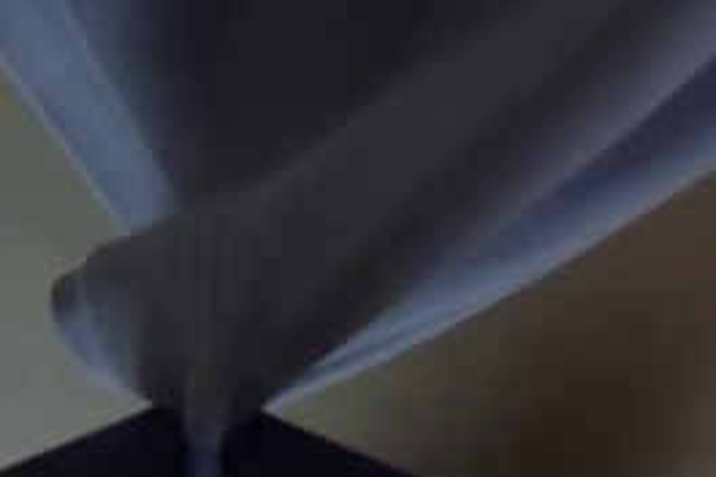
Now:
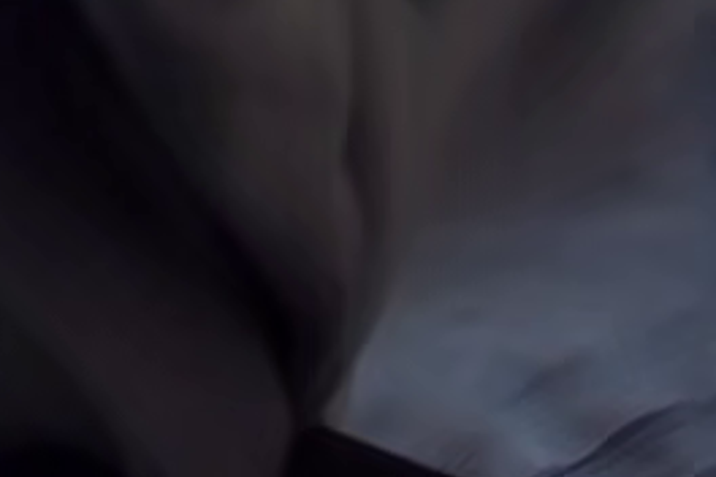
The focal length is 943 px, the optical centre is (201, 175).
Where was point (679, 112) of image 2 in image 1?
out of view
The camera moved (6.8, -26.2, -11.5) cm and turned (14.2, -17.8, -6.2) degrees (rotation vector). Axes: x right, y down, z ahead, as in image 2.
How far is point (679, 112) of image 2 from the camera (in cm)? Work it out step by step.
In image 1: out of view, so can't triangulate
Estimated depth ≈ 17.2 cm
